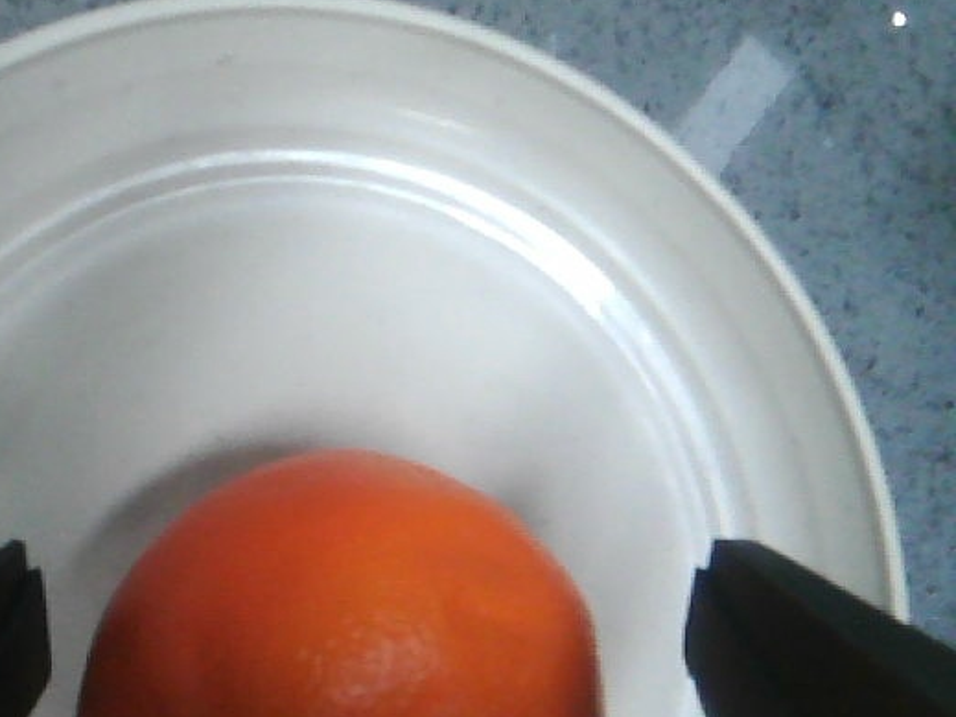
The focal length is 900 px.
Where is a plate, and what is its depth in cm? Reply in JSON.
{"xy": [330, 266], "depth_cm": 16.5}
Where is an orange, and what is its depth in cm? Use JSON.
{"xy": [339, 666], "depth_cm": 9.7}
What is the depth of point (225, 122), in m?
0.152
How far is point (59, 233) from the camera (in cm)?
15.0
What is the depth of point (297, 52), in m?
0.147
